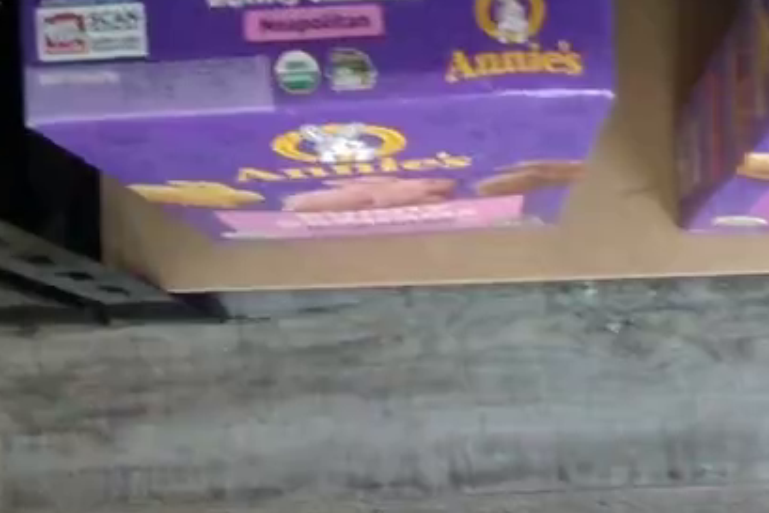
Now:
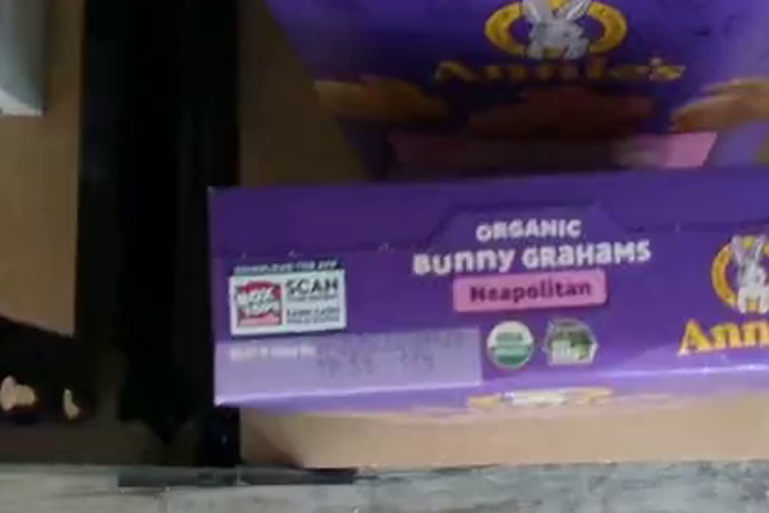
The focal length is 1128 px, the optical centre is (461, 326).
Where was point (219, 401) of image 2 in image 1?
[32, 123]
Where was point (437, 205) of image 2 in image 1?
out of view
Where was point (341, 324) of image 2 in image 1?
[141, 52]
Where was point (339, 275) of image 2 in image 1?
[139, 7]
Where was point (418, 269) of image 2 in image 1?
[212, 2]
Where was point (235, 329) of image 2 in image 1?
[43, 56]
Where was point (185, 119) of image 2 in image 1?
out of view
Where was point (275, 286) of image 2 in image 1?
[79, 17]
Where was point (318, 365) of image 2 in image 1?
[122, 90]
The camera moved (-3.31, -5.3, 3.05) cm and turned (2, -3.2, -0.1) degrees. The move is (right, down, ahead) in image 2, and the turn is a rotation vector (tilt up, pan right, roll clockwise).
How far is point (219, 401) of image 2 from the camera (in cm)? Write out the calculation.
Match in image 1: (32, 123)
Lens distortion: small
Without the rotation = (32, 123) rotated by (-2, 3.2, 0.1) degrees = (105, 166)
Parallax in y = 166 - 401 = -235 px
Pixels from centre = 166 - 326 = -160 px
Depth = (focal length * move down - pixels from centre * move ahead) / parallax = (1128 * (-5.3) - (-160) * 3.05) / (-235) = (-5978.4 - (-488)) / (-235) = -5490.4 / (-235) = 23.4 cm
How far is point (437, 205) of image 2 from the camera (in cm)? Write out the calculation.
Match in image 1: out of view, so can't triangulate
Depth ≈ 23.8 cm
